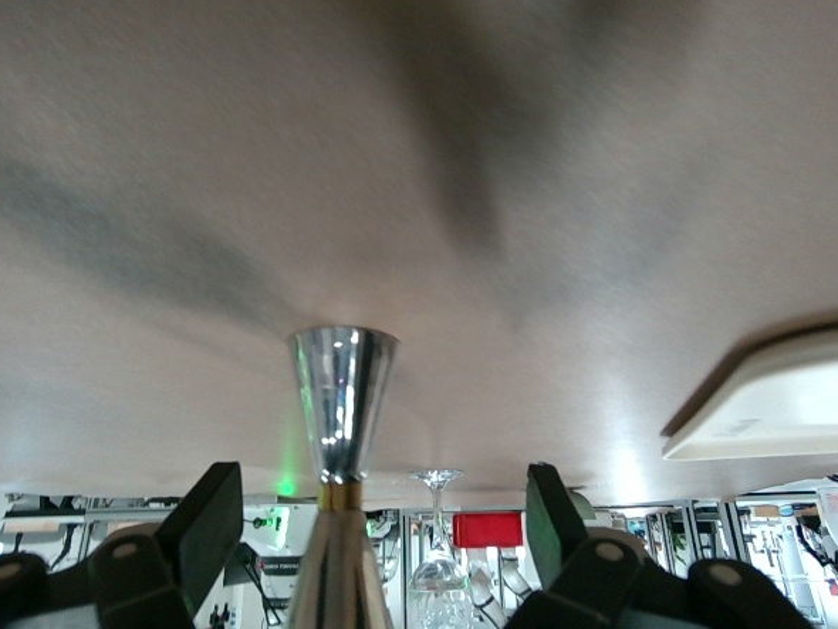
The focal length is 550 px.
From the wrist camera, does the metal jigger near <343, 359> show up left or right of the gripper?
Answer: Left.
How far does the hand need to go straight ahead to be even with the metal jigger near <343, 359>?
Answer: ~2 cm.
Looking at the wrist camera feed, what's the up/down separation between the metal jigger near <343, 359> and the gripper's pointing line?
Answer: 4 cm up.
